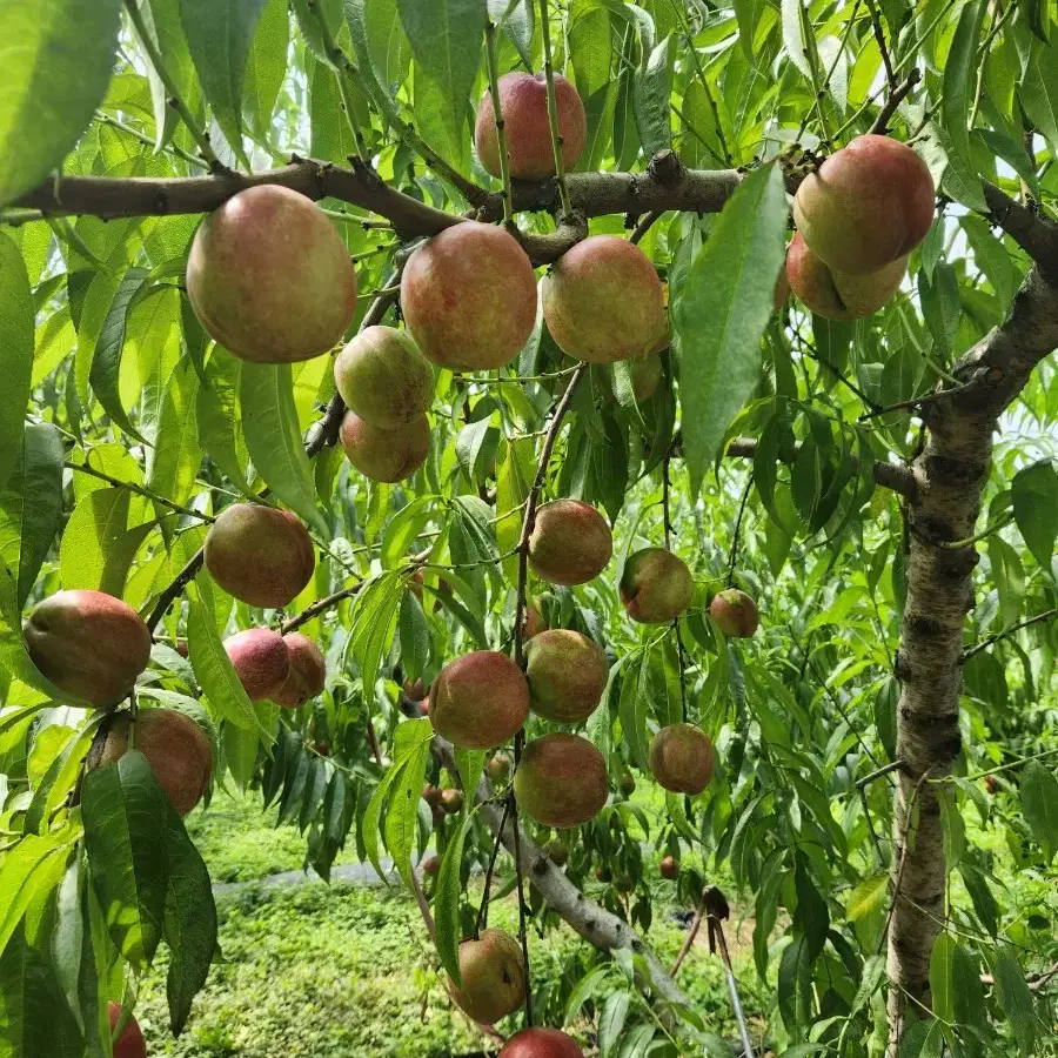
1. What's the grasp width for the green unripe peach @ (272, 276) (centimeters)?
About 6.0 cm.
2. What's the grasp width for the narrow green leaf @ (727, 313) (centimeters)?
About 3.1 cm.
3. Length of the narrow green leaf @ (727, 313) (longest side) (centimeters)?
About 10.8 cm.
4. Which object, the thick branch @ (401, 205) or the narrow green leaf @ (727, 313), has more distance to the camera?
The thick branch.
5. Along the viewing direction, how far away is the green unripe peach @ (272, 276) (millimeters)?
About 521 mm.
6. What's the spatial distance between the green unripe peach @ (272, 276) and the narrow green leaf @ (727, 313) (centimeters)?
About 17.2 cm.
